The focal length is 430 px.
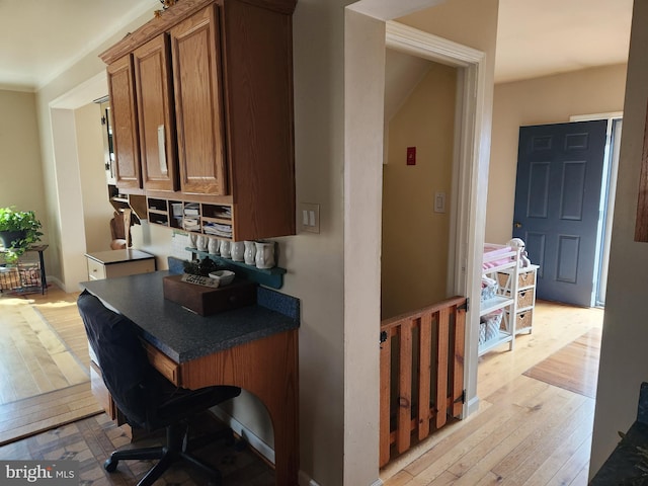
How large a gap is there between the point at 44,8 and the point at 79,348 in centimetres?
252

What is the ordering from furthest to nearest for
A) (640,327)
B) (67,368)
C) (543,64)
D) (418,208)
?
1. (543,64)
2. (67,368)
3. (418,208)
4. (640,327)

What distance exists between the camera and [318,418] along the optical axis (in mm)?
1854

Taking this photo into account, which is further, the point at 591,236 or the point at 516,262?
the point at 591,236

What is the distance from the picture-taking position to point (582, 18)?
10.0 feet

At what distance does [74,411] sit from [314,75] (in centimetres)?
245

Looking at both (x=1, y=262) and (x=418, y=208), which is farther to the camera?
(x=1, y=262)

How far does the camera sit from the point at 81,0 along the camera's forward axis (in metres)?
2.61

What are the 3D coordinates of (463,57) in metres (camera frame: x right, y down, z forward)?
(0.72, -0.96, 2.24)

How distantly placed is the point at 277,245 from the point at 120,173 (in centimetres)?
118

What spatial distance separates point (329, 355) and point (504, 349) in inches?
96.1

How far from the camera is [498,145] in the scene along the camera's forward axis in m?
5.32

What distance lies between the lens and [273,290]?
1.99m

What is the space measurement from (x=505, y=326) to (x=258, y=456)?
237cm

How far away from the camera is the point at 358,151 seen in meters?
1.61

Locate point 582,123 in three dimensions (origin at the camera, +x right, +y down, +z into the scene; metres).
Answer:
(2.71, -1.26, 4.55)

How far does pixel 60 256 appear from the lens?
5359 mm

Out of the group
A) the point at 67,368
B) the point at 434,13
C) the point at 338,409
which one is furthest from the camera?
the point at 67,368

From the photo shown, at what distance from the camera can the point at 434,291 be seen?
105 inches

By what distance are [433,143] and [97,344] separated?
205cm

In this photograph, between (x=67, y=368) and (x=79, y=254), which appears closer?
(x=67, y=368)

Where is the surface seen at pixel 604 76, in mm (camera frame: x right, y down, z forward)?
(2865, -1699, 4426)

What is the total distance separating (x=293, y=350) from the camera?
1.89 m
